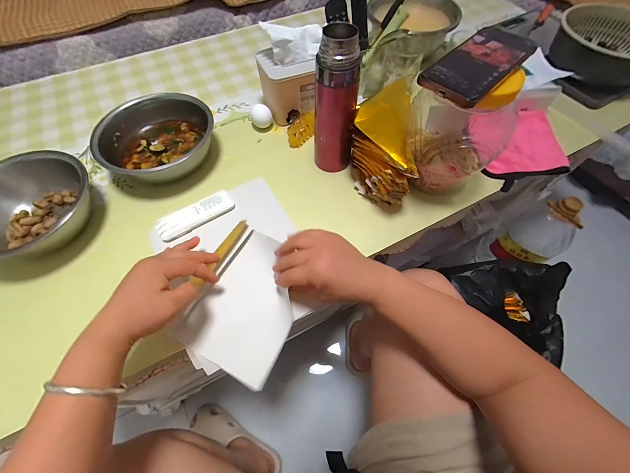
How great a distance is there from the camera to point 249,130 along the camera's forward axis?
1.861 feet

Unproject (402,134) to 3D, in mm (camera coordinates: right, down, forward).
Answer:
(126, -145, 389)

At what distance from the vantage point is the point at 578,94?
0.61m

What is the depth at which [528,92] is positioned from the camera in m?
0.54

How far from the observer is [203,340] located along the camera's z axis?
36.7 centimetres

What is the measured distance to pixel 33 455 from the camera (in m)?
0.21

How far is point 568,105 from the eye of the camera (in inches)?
24.58

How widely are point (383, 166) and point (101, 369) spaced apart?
1.336 ft

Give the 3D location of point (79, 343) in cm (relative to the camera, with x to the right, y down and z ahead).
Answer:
(-21.8, 9.9, 25.2)

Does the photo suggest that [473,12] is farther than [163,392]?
Yes

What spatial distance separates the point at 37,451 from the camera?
212mm

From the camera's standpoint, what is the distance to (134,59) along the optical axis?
71.2 centimetres

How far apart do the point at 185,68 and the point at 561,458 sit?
0.91 m

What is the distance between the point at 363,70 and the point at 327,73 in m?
0.23

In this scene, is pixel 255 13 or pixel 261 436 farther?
pixel 255 13

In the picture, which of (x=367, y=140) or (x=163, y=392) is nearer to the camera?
(x=367, y=140)

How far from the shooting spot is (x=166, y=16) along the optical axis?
1.00m

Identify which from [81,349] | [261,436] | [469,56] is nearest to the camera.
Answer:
[81,349]

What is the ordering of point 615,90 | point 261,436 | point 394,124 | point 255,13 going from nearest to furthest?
point 394,124, point 615,90, point 261,436, point 255,13

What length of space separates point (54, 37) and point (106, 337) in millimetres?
1207

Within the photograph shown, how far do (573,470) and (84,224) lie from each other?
668 millimetres

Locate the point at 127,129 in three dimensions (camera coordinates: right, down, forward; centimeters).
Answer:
(-36.1, -20.6, 52.4)

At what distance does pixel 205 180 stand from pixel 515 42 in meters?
0.52
